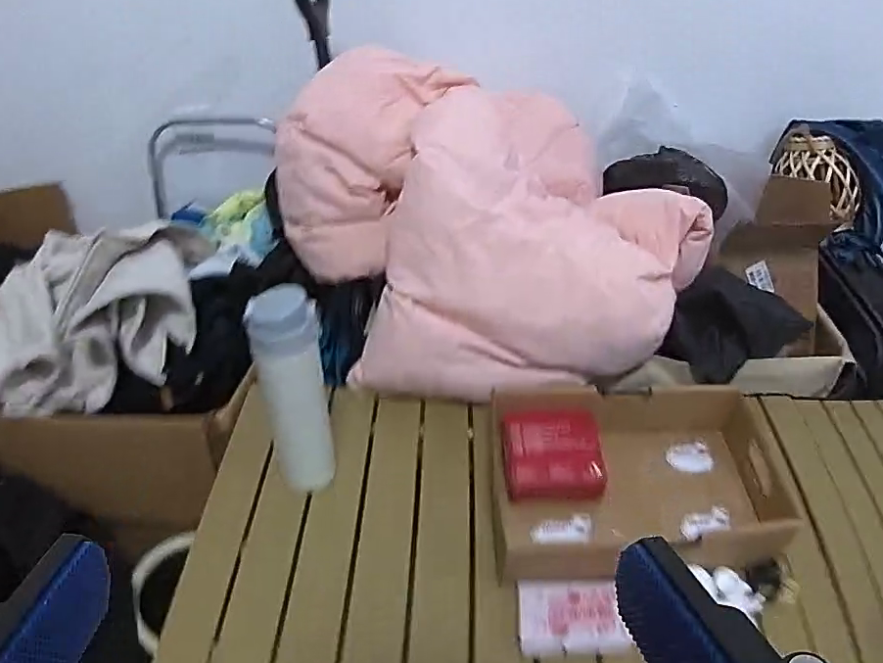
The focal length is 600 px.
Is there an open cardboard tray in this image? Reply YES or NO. YES.
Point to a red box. (553, 454)
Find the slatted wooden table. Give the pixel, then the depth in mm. (364, 623), 523 millimeters
